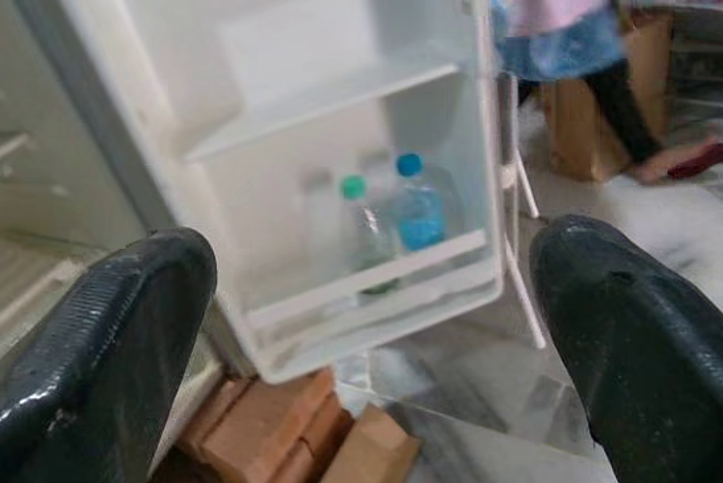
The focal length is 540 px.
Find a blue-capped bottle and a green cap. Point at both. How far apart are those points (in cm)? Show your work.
Blue-capped bottle: at (418, 208), depth ≈ 67.7 cm
Green cap: at (353, 187), depth ≈ 63.9 cm
Offset in the image plane ≈ 8.5 cm
Depth offset = 67.7 - 63.9 = 3.8 cm
Distance = √(offset in the image plane² + depth offset²) = √(8.5² + 3.8²) = 9.3 cm
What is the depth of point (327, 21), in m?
0.563
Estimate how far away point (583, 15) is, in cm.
111.9
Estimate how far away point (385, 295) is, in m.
0.700
